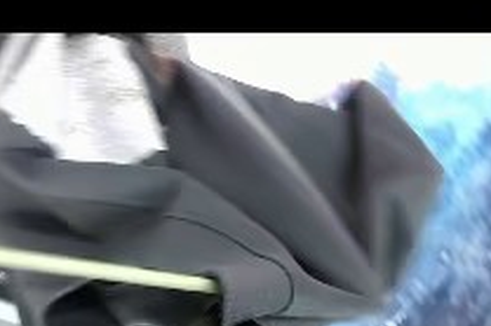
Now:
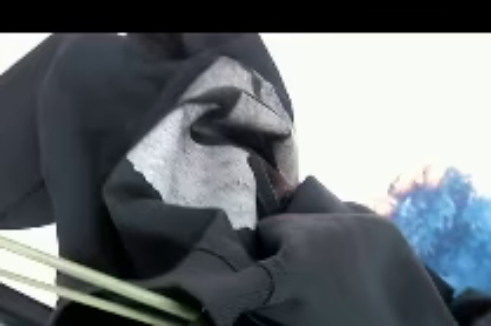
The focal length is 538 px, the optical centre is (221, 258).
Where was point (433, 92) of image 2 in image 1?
out of view
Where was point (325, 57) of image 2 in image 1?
out of view
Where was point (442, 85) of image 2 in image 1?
out of view
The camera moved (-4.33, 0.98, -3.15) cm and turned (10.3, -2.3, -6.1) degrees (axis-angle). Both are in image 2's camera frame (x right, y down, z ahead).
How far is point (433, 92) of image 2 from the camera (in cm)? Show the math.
Match in image 1: out of view, so can't triangulate
Depth ≈ 44.8 cm
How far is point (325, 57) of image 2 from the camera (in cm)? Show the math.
Match in image 1: out of view, so can't triangulate
Depth ≈ 45.1 cm
